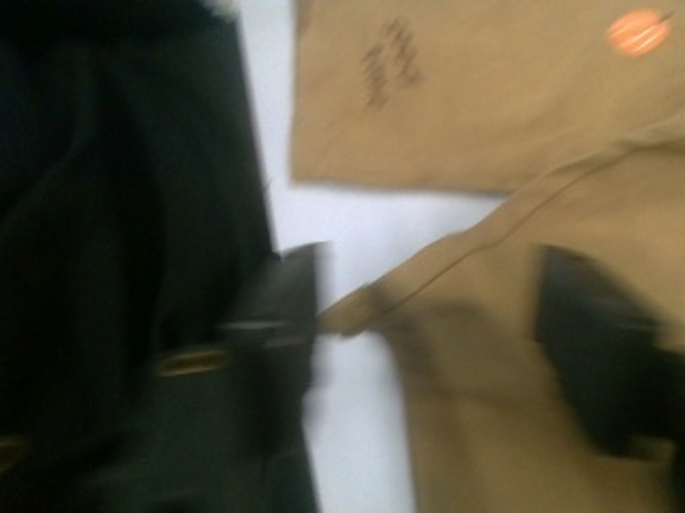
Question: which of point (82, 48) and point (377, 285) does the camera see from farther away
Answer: Point (82, 48) is the more distant one.

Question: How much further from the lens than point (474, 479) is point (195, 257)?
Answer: It's 58 millimeters deeper.

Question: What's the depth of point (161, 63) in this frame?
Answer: I'd estimate 266 millimeters.

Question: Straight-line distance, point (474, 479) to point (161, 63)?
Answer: 259 millimeters

